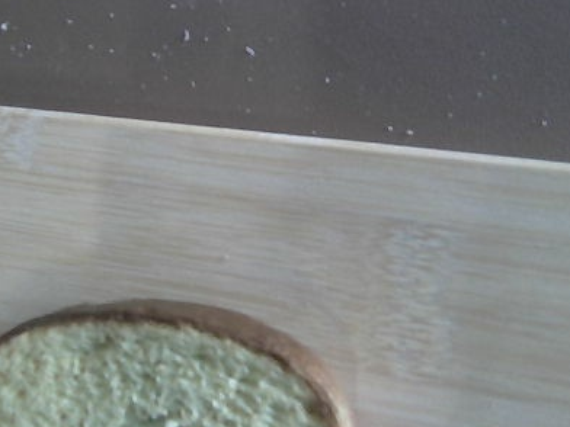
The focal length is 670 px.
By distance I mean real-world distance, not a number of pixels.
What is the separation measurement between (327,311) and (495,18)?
8.3 cm

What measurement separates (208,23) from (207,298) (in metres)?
0.075

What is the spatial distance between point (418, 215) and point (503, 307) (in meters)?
0.028

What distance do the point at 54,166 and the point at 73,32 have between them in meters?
0.042

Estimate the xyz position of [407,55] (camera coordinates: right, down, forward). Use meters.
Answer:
(0.031, -0.040, 0.174)

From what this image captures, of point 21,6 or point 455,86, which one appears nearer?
point 455,86

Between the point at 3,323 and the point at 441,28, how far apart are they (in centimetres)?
14.2

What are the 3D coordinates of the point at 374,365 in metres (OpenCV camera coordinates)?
(0.021, 0.037, 0.166)

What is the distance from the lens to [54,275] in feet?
0.591

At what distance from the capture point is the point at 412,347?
16.4cm

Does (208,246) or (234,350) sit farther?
(208,246)

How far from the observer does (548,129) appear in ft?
0.556

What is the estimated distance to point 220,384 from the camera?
0.153m

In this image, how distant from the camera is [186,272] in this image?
0.569 feet

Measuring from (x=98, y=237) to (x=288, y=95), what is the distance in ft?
0.210

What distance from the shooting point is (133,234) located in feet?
0.575

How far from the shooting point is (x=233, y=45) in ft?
0.597

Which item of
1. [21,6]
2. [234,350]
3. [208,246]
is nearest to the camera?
[234,350]

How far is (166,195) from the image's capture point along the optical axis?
0.173 meters

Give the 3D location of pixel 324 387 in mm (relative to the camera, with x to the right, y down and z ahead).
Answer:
(9, 38, 149)

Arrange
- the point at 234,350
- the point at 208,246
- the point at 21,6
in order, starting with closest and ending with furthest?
the point at 234,350
the point at 208,246
the point at 21,6

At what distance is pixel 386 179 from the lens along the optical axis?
0.535ft
